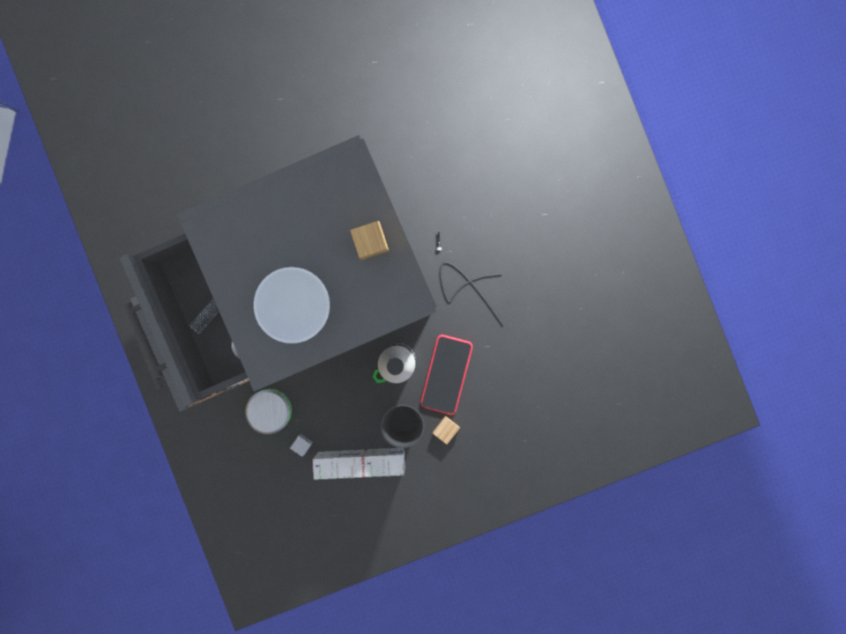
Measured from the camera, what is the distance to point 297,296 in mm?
1061

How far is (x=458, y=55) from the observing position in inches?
65.31

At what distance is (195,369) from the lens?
1.124m

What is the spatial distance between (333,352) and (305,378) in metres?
0.613

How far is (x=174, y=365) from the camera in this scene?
1079 millimetres

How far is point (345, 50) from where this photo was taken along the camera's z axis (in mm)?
1659

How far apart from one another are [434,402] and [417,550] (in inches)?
11.59

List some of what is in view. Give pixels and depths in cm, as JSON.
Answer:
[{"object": "phone", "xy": [446, 374], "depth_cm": 165.3}]

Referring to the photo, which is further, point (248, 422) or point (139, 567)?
point (139, 567)

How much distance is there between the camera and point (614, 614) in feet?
8.317

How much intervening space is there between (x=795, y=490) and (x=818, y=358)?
402mm

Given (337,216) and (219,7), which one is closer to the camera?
(337,216)

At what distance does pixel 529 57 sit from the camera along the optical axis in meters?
1.659

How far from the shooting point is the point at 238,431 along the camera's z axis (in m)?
1.662

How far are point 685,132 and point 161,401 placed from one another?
5.644ft

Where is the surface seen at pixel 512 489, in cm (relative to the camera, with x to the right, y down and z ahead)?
(17.6, 33.9, 166.2)

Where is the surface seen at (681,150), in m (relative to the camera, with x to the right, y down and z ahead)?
(0.775, -0.500, 2.530)

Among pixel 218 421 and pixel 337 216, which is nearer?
pixel 337 216
